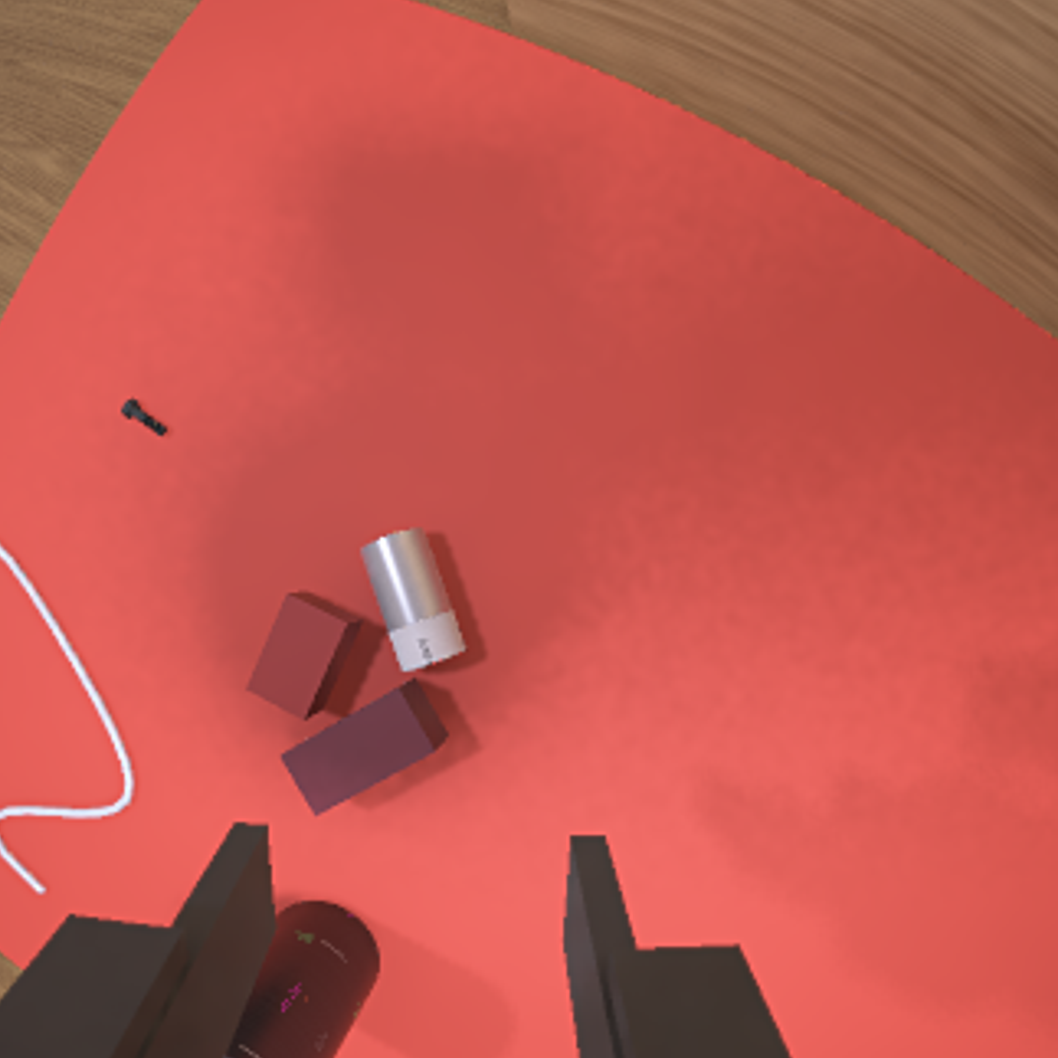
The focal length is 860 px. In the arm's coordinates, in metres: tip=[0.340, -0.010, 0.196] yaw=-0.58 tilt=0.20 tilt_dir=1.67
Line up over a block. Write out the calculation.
Block: at (365, 748)
Where the gripper would land: (521, 700)
Gap right in the image ≈ -0.056 m
Gap up in the image ≈ -0.015 m
Image right, in the arm's axes = (cos(yaw), sin(yaw)) = (cos(-0.58), sin(-0.58)) = (0.836, -0.548)
Image up, in the arm's axes = (-sin(yaw), cos(yaw)) = (0.548, 0.836)
Move = gap right × image right + gap up × image up = -0.056 × (0.836, -0.548) + (-0.015) × (0.548, 0.836) = (-0.055, 0.018) m
New position = tip + move = (0.340, -0.010) + (-0.055, 0.018) = (0.285, 0.008) m
Length of the move = √((-0.055)² + 0.018²) = 0.058 m
Lined up before the move (within 0.02 m)? 0.058 ≥ 0.02, so no
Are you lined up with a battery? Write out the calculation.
Battery: at (411, 597)
Where the gripper would land: (521, 700)
Gap right in the image ≈ -0.040 m
Gap up in the image ≈ 0.041 m
Image right, in the arm's axes = (cos(yaw), sin(yaw)) = (cos(-0.58), sin(-0.58)) = (0.836, -0.548)
Image up, in the arm's axes = (-sin(yaw), cos(yaw)) = (0.548, 0.836)
Move = gap right × image right + gap up × image up = -0.040 × (0.836, -0.548) + 0.041 × (0.548, 0.836) = (-0.011, 0.056) m
New position = tip + move = (0.340, -0.010) + (-0.011, 0.056) = (0.329, 0.046) m
Length of the move = √((-0.011)² + 0.056²) = 0.057 m
Lined up (within 0.02 m)? 0.057 ≥ 0.02, so no
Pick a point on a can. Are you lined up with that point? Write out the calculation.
Can: at (286, 1036)
Where the gripper would land: (521, 700)
Gap right in the image ≈ -0.065 m
Gap up in the image ≈ -0.099 m
Image right, in the arm's axes = (cos(yaw), sin(yaw)) = (cos(-0.58), sin(-0.58)) = (0.836, -0.548)
Image up, in the arm's axes = (-sin(yaw), cos(yaw)) = (0.548, 0.836)
Move = gap right × image right + gap up × image up = -0.065 × (0.836, -0.548) + (-0.099) × (0.548, 0.836) = (-0.109, -0.047) m
New position = tip + move = (0.340, -0.010) + (-0.109, -0.047) = (0.231, -0.057) m
Length of the move = √((-0.109)² + (-0.047)²) = 0.119 m
Lined up (within 0.02 m)? 0.119 ≥ 0.02, so no
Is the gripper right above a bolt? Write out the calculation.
Bolt: at (142, 417)
Where the gripper would land: (521, 700)
Gap right in the image ≈ -0.166 m
Gap up in the image ≈ 0.116 m
Image right, in the arm's axes = (cos(yaw), sin(yaw)) = (cos(-0.58), sin(-0.58)) = (0.836, -0.548)
Image up, in the arm's axes = (-sin(yaw), cos(yaw)) = (0.548, 0.836)
Move = gap right × image right + gap up × image up = -0.166 × (0.836, -0.548) + 0.116 × (0.548, 0.836) = (-0.075, 0.188) m
New position = tip + move = (0.340, -0.010) + (-0.075, 0.188) = (0.265, 0.178) m
Length of the move = √((-0.075)² + 0.188²) = 0.202 m
Lined up (within 0.02 m)? 0.202 ≥ 0.02, so no
